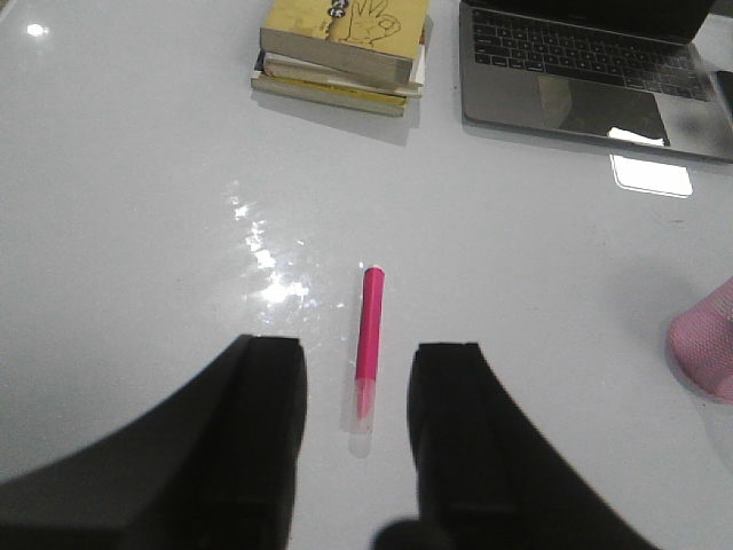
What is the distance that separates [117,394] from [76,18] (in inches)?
16.19

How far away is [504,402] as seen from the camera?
0.314ft

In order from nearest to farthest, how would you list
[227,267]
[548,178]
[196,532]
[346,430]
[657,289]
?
[196,532], [346,430], [227,267], [657,289], [548,178]

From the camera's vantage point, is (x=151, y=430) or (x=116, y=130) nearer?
(x=151, y=430)

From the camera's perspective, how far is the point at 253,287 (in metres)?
0.43

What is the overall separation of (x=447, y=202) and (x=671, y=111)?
30.4cm

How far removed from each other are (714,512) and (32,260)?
51.7 centimetres

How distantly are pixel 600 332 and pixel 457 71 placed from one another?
325 mm

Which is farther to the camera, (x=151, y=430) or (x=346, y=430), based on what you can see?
(x=346, y=430)

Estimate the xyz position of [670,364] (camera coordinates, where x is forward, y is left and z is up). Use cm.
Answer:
(45.0, -24.1, -9.2)

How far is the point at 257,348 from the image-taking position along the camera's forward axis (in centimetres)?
11.1

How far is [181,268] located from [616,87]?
0.51 m

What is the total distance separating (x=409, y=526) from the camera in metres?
0.06

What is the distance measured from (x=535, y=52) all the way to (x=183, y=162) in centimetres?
41.3

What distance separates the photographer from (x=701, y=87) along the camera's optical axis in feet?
2.16

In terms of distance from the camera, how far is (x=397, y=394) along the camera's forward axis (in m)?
0.40

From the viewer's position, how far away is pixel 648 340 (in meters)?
0.46

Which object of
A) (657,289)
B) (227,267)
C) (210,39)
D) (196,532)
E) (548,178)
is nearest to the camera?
(196,532)

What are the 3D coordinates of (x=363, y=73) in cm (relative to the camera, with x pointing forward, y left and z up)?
(53.6, 0.4, 16.7)

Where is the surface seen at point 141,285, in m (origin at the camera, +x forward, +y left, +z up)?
(0.420, 0.168, -0.027)

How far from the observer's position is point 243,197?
0.48 m

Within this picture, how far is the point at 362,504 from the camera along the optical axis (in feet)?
1.18

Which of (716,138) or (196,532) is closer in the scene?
(196,532)
